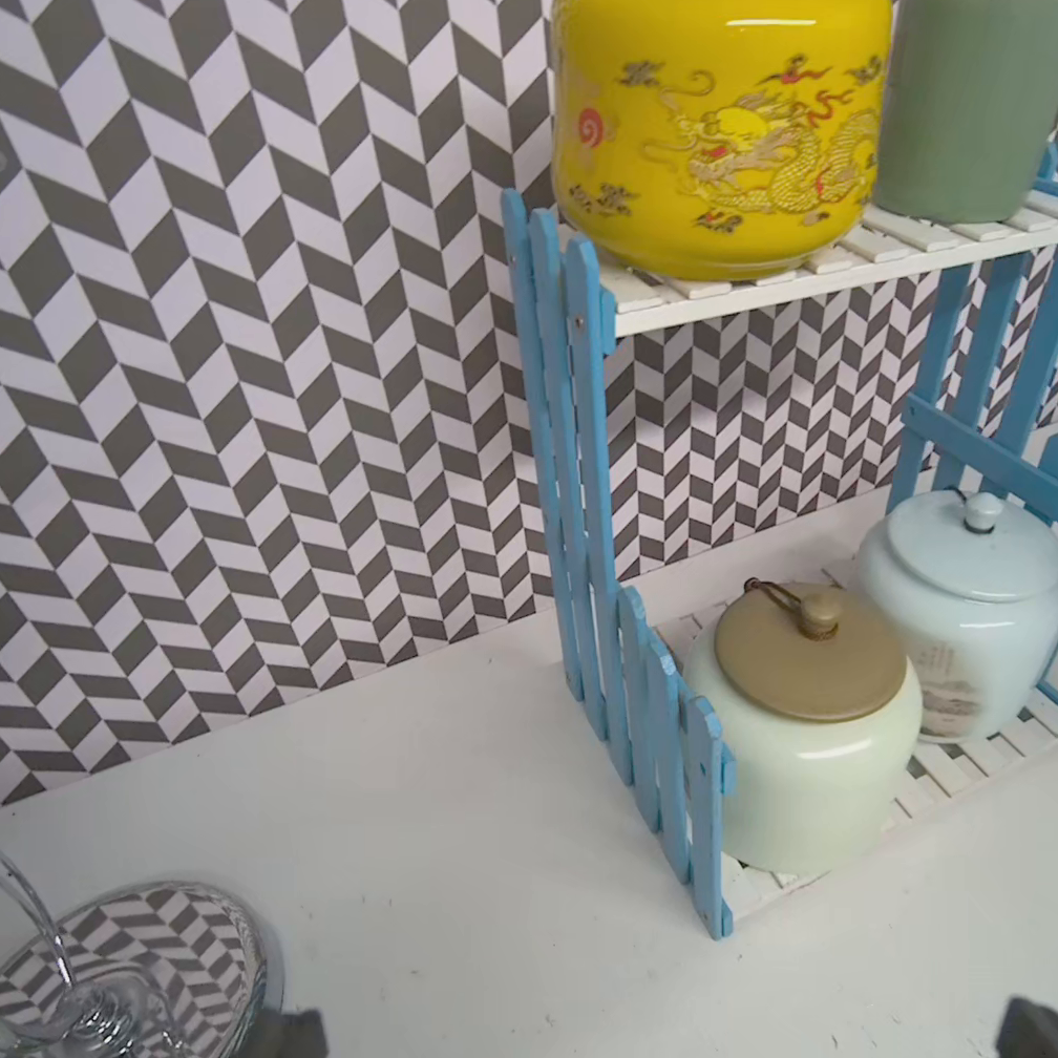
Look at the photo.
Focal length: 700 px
In reality, the brown lid @ 807,648 is 3 inches wide.
The Euclidean distance from the sage green canister @ 989,18 to the yellow jar @ 716,58 measures 6 inches.
The estimate for the length of the brown lid @ 807,648 is 4 inches.
